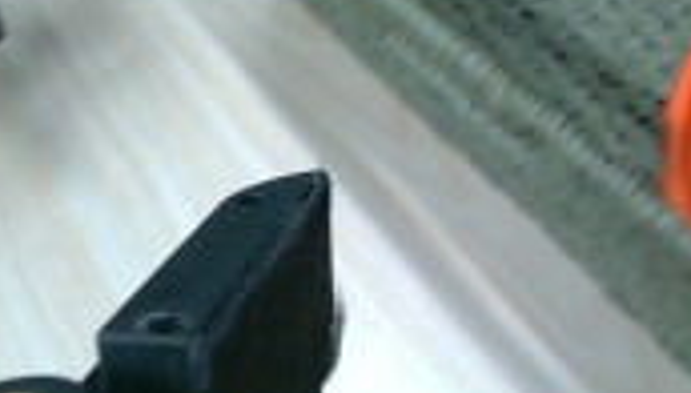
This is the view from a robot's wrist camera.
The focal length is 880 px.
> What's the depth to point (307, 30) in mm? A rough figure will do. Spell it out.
Four hundred one millimetres.
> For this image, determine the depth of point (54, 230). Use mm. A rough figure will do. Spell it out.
Four hundred twenty-two millimetres.
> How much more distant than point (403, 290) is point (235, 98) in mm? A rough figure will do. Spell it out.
Eighty-eight millimetres.
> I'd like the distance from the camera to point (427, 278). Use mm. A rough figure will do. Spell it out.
Three hundred fourteen millimetres.
